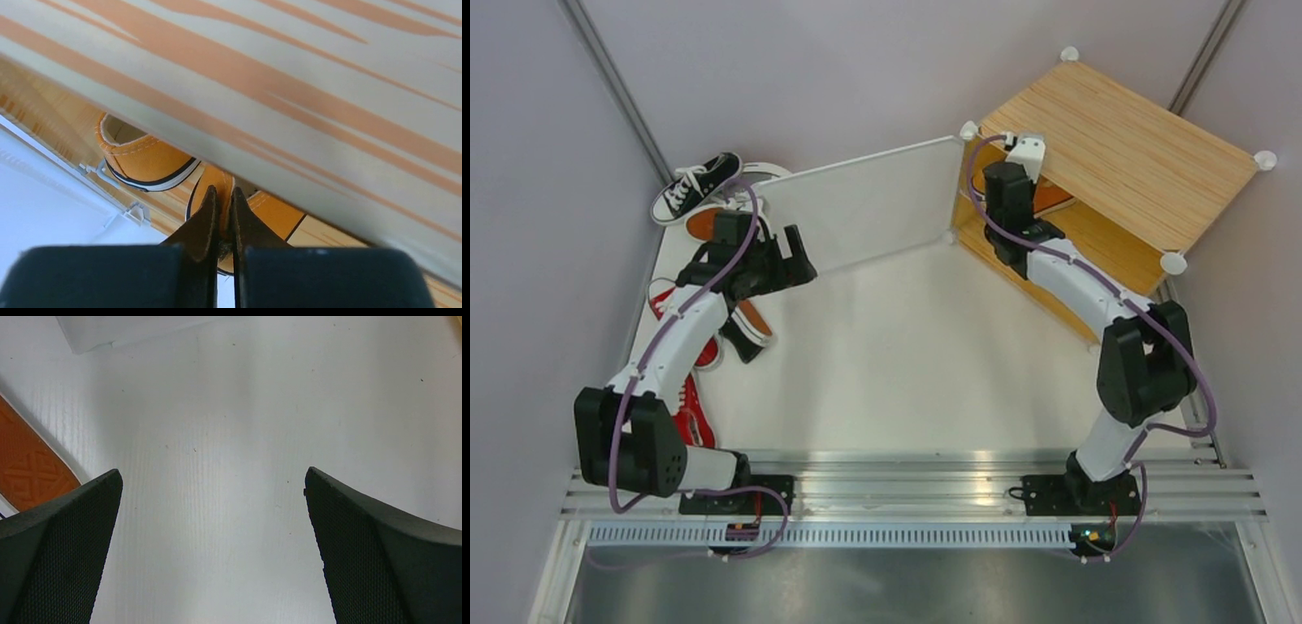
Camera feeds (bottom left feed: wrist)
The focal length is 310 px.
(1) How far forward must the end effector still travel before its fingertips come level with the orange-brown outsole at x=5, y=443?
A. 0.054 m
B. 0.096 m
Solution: A
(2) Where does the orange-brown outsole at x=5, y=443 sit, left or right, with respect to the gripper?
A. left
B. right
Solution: A
